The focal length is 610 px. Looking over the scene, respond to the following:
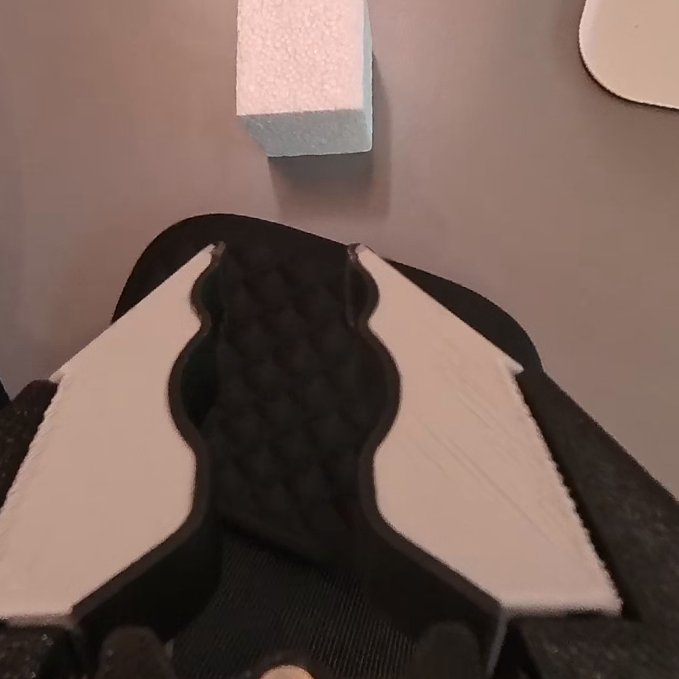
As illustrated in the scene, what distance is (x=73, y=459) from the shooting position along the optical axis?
0.078 m

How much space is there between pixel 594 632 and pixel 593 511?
0.052 feet

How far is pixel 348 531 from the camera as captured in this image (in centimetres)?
24.3

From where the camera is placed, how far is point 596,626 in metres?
0.066

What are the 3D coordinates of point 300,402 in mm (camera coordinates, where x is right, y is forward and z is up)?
(-17, 247, -25)

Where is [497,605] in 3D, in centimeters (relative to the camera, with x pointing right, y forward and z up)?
(1.6, 6.6, -2.8)

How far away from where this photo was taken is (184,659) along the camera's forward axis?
0.806ft

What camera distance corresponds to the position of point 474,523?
0.074 m

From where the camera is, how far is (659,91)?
253 mm

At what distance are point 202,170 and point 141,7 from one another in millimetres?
89

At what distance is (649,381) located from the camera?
0.830 ft

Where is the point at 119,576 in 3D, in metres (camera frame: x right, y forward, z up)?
(-0.024, 0.065, -0.025)

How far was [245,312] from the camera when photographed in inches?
9.93

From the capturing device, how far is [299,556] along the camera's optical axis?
25.8 cm
